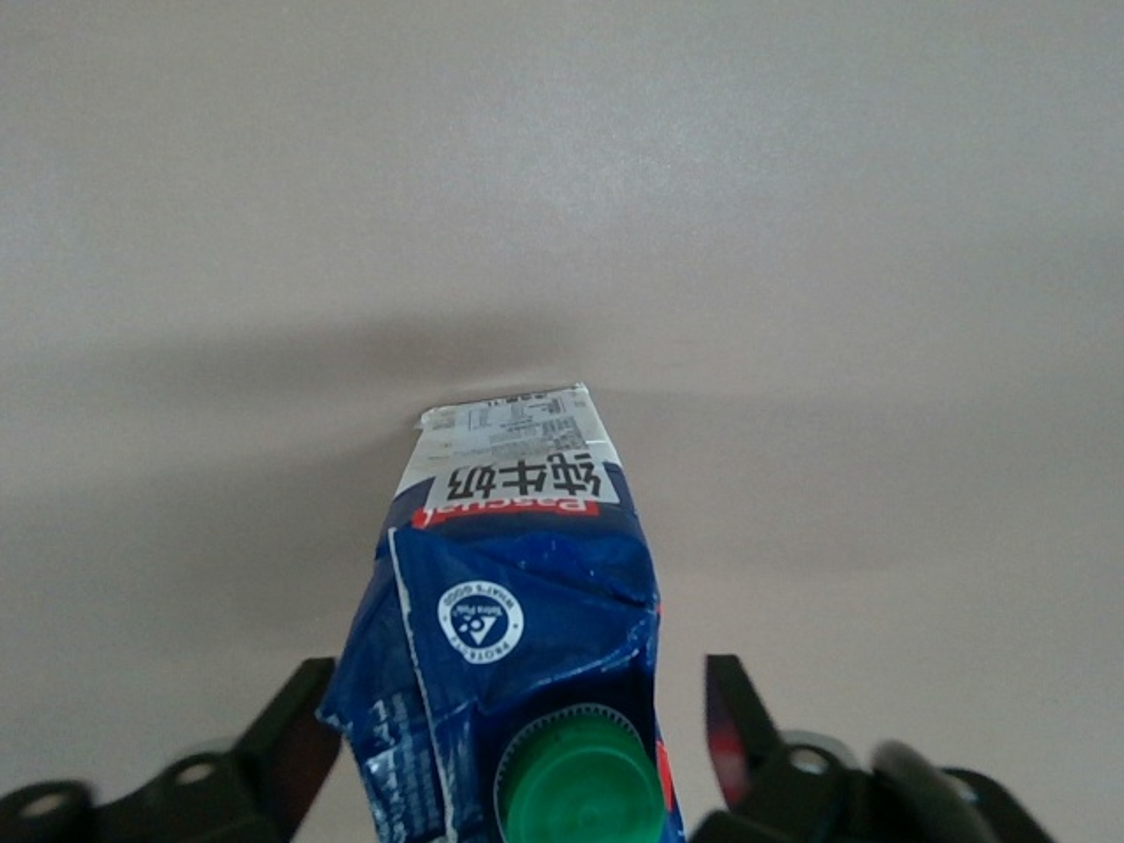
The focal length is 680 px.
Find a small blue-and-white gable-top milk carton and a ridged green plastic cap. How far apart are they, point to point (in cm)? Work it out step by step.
Small blue-and-white gable-top milk carton: pixel (517, 599), depth ≈ 14.2 cm
Ridged green plastic cap: pixel (580, 789), depth ≈ 12.3 cm
Offset across the image ≈ 3.3 cm
Depth offset = 14.2 - 12.3 = 1.9 cm
Distance = sqrt(offset across the image^2 + depth offset^2) = sqrt(3.3^2 + 1.9^2) = 3.8 cm
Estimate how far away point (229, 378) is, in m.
0.296
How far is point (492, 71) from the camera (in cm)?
27.5
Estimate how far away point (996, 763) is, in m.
0.387
